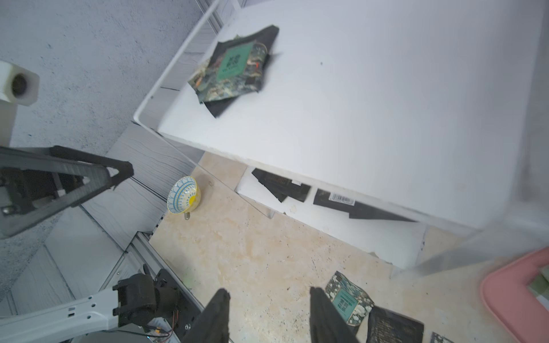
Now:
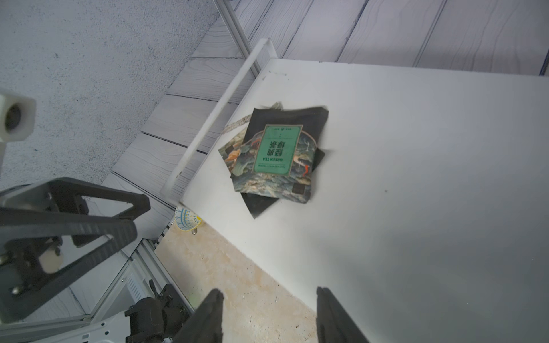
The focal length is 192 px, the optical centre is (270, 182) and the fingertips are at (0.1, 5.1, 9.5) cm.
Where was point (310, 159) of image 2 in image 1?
[261, 58]
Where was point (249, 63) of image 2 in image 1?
[208, 13]
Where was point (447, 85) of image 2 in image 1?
out of view
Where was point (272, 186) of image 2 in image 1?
[229, 87]
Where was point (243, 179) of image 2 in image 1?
[206, 90]
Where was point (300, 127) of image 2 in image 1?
[254, 42]
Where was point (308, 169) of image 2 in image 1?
[259, 66]
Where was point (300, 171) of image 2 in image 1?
[252, 68]
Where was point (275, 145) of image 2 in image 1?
[233, 59]
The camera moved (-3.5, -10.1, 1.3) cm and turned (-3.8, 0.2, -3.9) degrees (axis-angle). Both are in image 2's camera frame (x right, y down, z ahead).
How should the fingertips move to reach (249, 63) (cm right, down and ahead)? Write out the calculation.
Match in image 1: (208, 13)
Lens distortion: small, but non-square pixels can throw off triangulation
Estimated depth: about 21.6 cm
Right of the camera: about -2.4 cm
Down from the camera: about -12.5 cm
Offset = (right, down, depth) - fingertips = (-2.4, -12.5, 21.6) - (0.1, 5.1, 9.5) = (-2.5, -17.6, 12.1) cm
Between the fingers? no
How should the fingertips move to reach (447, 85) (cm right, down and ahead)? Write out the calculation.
Match in image 1: out of view, so can't triangulate
Estimated depth: about 14.4 cm
Right of the camera: about 13.3 cm
Down from the camera: about -6.8 cm
Offset = (right, down, depth) - fingertips = (13.3, -6.8, 14.4) - (0.1, 5.1, 9.5) = (13.2, -11.9, 4.9) cm
Between the fingers? no
